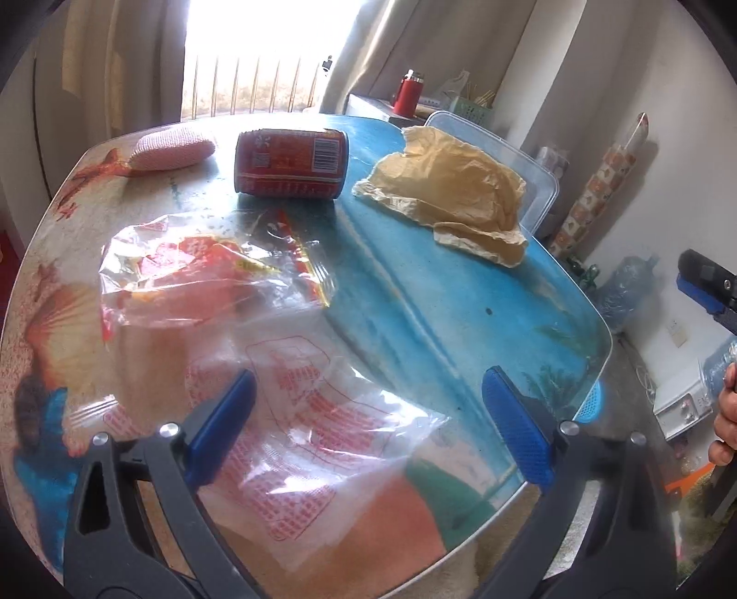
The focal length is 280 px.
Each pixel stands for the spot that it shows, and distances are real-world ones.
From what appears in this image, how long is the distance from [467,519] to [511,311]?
0.176 metres

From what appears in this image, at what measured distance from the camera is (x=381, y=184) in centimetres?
28.8

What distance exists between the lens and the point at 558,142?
44.39 inches

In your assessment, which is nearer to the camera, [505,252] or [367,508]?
[367,508]

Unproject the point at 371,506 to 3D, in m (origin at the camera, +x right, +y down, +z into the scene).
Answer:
(0.000, 0.102, 0.109)

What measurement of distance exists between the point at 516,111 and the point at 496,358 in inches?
55.87

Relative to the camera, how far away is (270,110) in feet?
5.719

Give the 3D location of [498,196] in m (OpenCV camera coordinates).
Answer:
(0.136, -0.105, 0.270)

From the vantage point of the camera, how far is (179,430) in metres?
0.061

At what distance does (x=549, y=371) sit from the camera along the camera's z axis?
20.0cm

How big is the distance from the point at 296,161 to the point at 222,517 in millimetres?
234

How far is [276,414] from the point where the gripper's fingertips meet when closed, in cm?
5.2

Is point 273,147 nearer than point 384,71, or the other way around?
point 273,147

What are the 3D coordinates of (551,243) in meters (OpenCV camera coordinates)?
(1.090, -0.312, 1.452)

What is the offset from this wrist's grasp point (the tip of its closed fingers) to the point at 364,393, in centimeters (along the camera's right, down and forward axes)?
(-0.3, 1.9, 1.8)

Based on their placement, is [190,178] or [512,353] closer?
[512,353]

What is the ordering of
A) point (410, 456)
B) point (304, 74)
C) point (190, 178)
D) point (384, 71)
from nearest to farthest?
1. point (410, 456)
2. point (190, 178)
3. point (384, 71)
4. point (304, 74)

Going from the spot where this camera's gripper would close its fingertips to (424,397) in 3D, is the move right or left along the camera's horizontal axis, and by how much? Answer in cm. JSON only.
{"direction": "right", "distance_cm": 3.2}

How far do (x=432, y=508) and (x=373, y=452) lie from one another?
0.046m

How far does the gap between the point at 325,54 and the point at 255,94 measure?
591 mm

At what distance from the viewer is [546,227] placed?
143.4 cm

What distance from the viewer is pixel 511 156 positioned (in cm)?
25.6

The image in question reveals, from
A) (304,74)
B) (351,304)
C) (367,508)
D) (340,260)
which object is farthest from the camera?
(304,74)

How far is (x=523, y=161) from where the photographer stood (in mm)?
250

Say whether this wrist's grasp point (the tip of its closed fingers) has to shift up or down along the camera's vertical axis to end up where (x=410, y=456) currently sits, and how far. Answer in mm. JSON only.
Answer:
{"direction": "down", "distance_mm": 50}

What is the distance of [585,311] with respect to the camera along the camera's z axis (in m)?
0.276

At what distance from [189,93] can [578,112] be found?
245.2 centimetres
